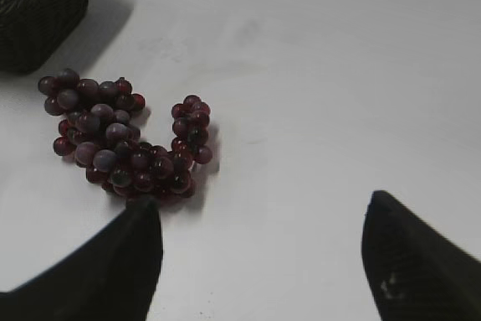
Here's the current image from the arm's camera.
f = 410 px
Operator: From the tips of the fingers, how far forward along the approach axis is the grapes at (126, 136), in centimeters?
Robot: 21.7 cm
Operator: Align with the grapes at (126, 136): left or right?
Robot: left
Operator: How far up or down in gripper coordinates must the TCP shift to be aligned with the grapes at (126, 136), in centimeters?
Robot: 6.4 cm down
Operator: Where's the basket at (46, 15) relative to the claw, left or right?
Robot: left
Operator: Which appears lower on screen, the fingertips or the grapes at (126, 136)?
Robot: the fingertips
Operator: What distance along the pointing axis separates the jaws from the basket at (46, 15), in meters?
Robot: 0.331 m
